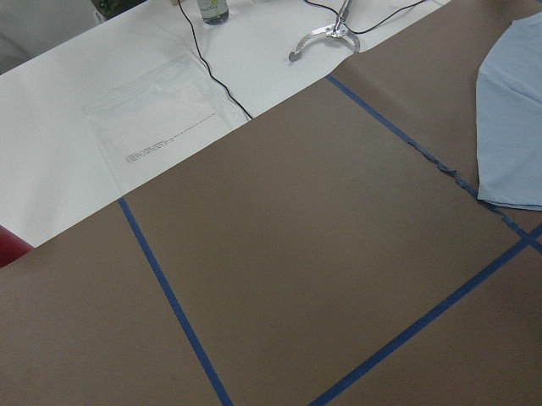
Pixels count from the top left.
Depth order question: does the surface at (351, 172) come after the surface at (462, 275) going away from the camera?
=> yes
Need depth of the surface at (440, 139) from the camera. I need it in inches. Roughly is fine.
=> 23
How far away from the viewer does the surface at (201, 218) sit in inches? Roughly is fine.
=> 22
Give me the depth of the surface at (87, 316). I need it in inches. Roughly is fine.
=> 20
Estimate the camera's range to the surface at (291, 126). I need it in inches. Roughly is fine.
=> 25
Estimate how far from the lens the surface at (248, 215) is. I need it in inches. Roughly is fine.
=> 22
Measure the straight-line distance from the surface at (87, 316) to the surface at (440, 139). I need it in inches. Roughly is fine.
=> 22
